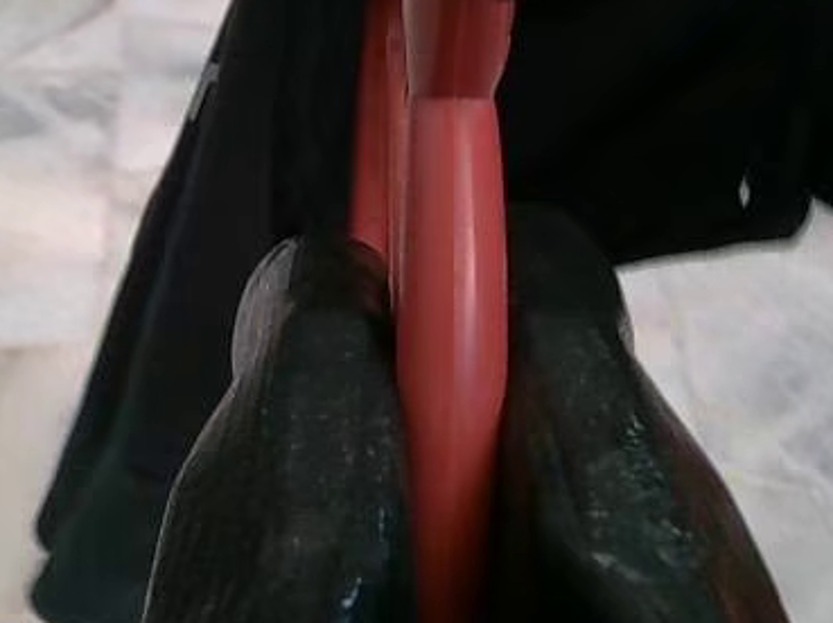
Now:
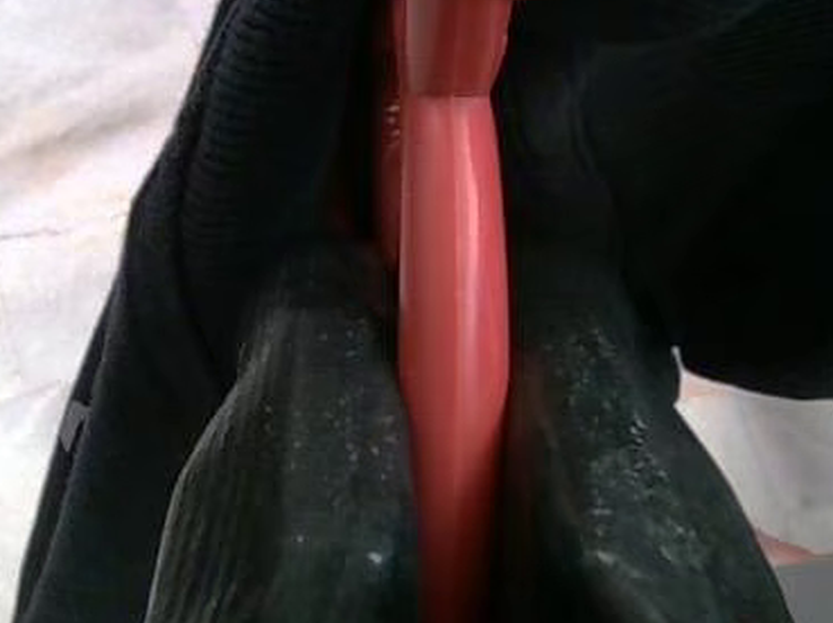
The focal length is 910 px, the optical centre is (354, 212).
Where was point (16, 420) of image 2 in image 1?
hidden
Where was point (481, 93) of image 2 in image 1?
on the gripper
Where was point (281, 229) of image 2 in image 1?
moved
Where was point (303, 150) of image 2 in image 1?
moved
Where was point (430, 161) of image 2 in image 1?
moved
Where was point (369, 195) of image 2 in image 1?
moved
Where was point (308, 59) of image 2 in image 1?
moved
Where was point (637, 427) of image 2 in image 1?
on the gripper
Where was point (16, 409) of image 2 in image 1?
hidden
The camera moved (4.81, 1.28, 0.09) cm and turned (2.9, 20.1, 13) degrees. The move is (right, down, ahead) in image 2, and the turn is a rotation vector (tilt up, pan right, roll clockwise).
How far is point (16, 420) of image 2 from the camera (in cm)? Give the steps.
In image 1: hidden, so can't triangulate
Estimated depth ≈ 84.9 cm
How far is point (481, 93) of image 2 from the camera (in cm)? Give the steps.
In image 1: it moves with the camera, so can't triangulate
Estimated depth ≈ 7.0 cm
